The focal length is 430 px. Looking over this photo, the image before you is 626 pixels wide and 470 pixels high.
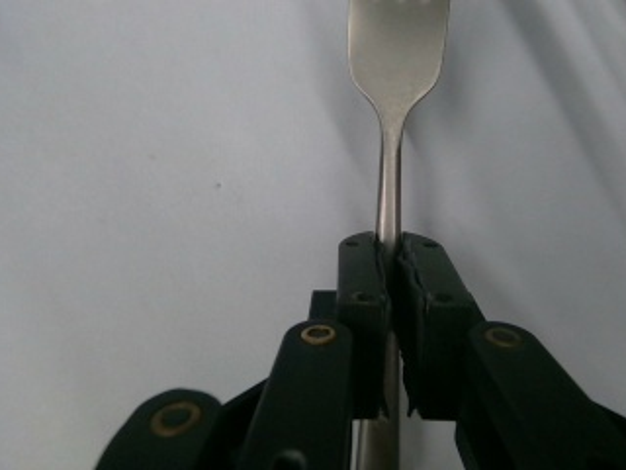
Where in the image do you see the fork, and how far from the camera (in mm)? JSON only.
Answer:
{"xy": [398, 59], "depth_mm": 97}

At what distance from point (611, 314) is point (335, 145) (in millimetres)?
91

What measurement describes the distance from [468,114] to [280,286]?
0.240ft

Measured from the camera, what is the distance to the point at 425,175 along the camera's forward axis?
11.8cm

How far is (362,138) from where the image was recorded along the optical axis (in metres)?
0.120

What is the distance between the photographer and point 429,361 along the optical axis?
7.3 cm

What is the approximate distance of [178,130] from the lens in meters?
0.128

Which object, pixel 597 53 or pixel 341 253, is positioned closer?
pixel 341 253

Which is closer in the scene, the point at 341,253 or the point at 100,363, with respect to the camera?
the point at 341,253

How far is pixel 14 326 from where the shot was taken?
133 millimetres

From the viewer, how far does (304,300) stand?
12.3 centimetres

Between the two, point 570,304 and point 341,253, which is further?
point 570,304

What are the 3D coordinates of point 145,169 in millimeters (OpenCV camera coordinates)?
(-49, -19, 129)

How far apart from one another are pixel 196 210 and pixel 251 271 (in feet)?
0.079

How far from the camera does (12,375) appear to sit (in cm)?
13.3

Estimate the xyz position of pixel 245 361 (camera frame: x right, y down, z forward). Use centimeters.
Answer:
(-1.9, 3.7, 12.5)

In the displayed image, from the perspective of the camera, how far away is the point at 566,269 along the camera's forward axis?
0.376ft

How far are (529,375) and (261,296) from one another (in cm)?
8.0
